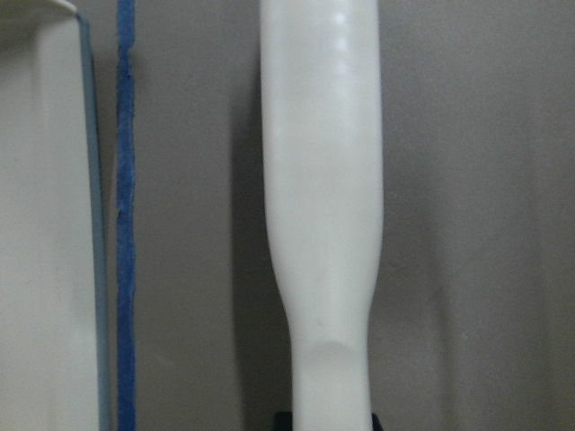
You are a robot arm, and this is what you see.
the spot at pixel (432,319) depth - 21.2 centimeters
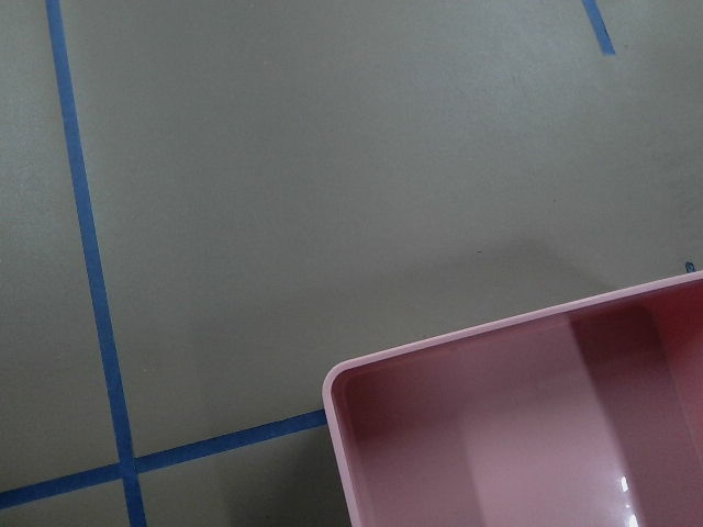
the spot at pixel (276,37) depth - 38.5 centimeters
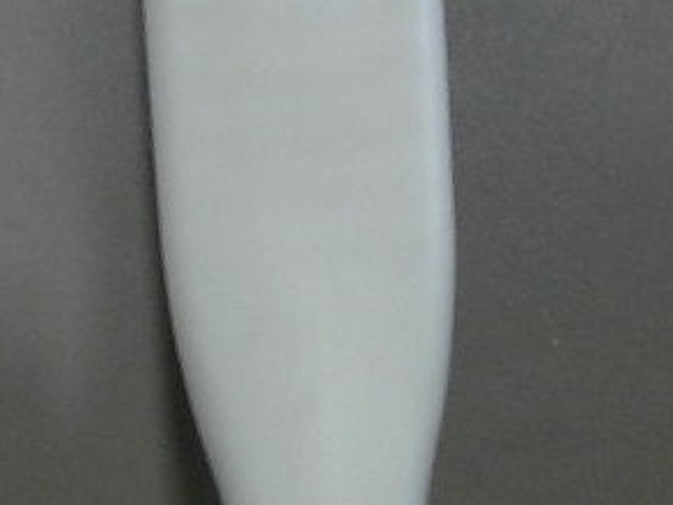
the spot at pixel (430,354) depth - 14.7 centimeters
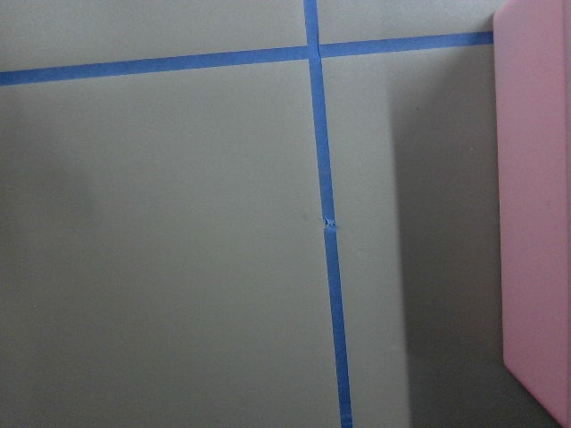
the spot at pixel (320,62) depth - 32.3 centimeters
